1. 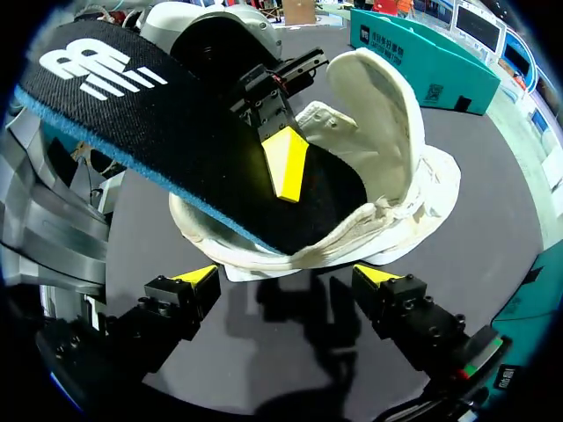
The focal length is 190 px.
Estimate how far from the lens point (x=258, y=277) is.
It's roughly 172 mm from the lens.
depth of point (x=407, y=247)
Somewhere near 151 mm.
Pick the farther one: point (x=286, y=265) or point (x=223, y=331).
The more distant is point (x=223, y=331).
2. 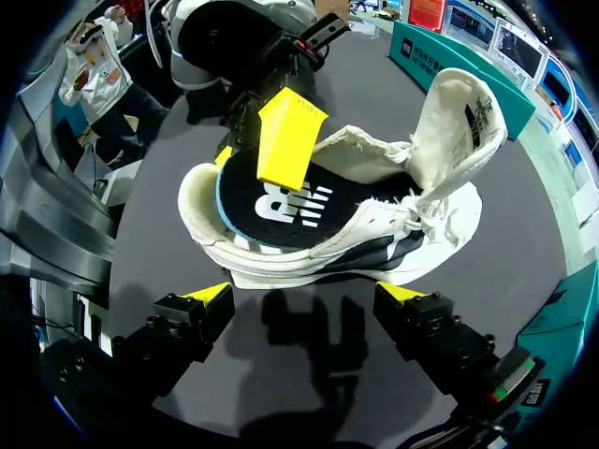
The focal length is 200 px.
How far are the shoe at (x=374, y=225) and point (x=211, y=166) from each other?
It's about 102 mm.
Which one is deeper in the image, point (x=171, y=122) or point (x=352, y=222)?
That would be point (x=171, y=122).
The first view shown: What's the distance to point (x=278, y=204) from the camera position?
98 mm, roughly.
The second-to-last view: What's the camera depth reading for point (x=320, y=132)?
About 127 mm from the camera.
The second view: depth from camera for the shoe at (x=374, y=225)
That's 100 mm.
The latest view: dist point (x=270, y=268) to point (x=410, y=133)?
Straight line: 297 mm.
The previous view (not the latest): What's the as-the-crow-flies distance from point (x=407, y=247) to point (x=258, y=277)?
About 151 mm, straight-line.
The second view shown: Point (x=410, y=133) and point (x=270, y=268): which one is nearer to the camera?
Point (x=270, y=268) is closest.
